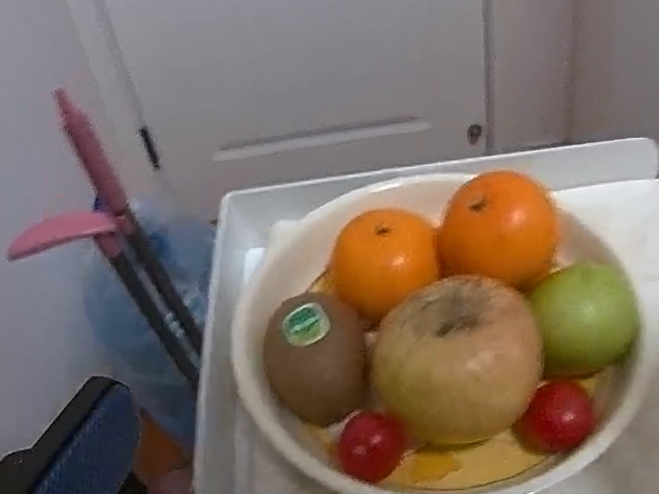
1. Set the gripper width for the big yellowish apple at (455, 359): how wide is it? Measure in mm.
71 millimeters.
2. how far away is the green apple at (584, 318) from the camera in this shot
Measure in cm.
26.7 centimeters.
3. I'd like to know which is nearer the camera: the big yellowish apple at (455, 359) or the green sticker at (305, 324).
The big yellowish apple.
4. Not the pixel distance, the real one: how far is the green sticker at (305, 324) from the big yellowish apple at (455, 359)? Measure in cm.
7.8 centimeters.
